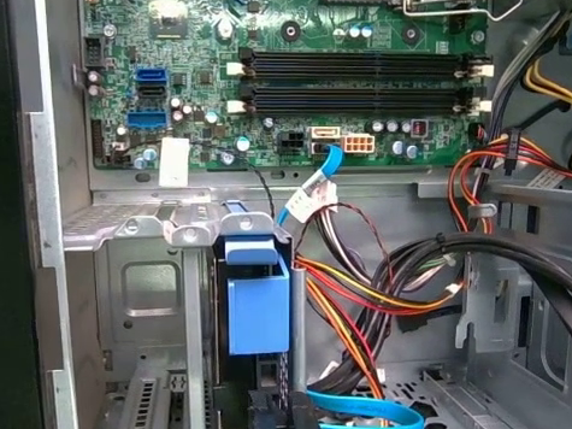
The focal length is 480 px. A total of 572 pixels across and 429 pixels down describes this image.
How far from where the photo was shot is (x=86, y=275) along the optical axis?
0.27m

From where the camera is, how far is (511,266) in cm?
28.6

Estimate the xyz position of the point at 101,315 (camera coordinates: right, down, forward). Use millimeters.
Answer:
(-120, 65, 299)

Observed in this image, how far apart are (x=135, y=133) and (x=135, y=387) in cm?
15.6

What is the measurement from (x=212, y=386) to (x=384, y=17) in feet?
0.79

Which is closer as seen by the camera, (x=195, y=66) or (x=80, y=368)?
(x=80, y=368)

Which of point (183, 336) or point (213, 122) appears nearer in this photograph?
point (213, 122)

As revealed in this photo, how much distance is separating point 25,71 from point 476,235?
23.5 centimetres

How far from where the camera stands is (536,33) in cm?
31.9

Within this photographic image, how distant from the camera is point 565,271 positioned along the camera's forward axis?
23.9 centimetres

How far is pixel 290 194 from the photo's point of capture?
307 millimetres

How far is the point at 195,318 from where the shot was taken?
0.519ft

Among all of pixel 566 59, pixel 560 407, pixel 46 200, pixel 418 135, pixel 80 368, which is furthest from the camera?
pixel 566 59

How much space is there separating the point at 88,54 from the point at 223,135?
88 millimetres

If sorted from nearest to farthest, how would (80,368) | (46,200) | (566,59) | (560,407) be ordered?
(46,200) < (80,368) < (560,407) < (566,59)

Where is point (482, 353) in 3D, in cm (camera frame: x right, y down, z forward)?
(13.0, 9.2, 32.1)

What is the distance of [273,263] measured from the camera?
0.504 feet

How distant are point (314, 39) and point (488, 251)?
6.22 inches

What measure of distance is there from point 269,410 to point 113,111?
19.3cm

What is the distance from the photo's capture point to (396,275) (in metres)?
0.28

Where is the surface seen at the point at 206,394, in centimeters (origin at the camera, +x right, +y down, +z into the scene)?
(-2.8, 6.3, 16.4)

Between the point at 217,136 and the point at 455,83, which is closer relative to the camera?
the point at 217,136

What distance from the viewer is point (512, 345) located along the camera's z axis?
0.958 ft
